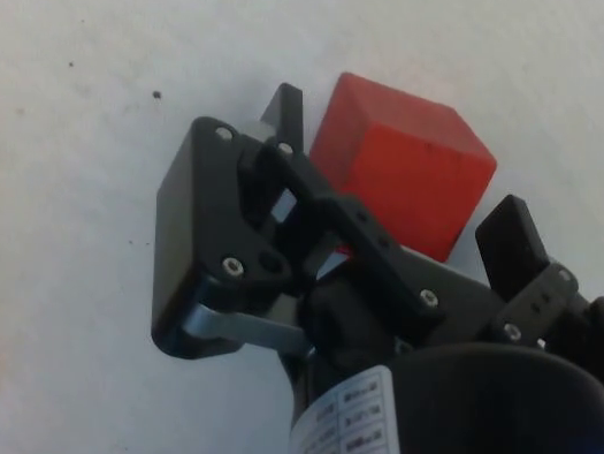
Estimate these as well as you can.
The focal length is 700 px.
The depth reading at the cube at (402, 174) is 226 millimeters.
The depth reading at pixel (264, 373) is 331 millimeters.
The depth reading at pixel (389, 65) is 265 millimeters.
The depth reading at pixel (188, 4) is 244 millimeters.
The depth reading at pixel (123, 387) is 323 millimeters.
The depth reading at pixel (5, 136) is 257 millimeters.
